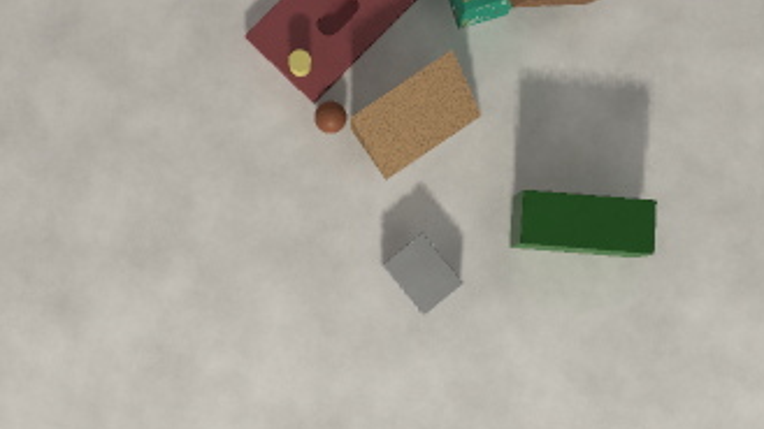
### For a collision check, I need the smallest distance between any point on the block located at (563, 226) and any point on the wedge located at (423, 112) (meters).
around 0.073 m

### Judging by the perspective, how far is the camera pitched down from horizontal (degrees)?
around 85 degrees

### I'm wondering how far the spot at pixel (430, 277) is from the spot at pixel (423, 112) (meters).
around 0.137 m

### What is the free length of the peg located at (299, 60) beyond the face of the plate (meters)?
around 0.020 m

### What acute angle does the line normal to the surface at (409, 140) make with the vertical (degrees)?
around 49 degrees

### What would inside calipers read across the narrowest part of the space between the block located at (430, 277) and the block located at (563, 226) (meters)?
around 0.052 m

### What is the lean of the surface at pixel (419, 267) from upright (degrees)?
around 90 degrees

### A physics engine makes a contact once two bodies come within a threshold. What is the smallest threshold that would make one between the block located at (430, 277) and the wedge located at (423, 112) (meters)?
around 0.055 m

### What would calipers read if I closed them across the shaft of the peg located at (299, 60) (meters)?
around 0.019 m

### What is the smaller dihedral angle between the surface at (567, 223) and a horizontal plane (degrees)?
around 0 degrees

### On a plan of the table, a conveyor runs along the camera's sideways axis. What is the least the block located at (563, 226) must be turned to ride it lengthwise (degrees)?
around 4 degrees

